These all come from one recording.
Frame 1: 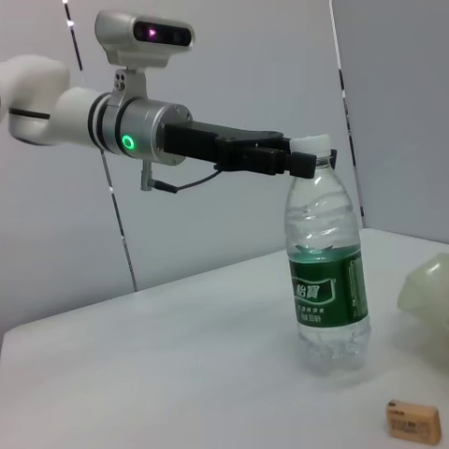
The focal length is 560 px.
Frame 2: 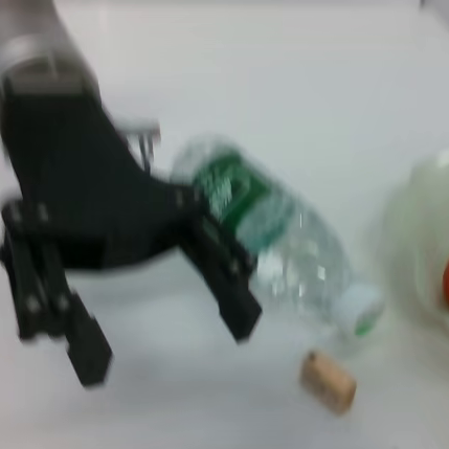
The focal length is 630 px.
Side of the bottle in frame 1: right.
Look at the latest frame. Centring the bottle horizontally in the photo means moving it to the left.
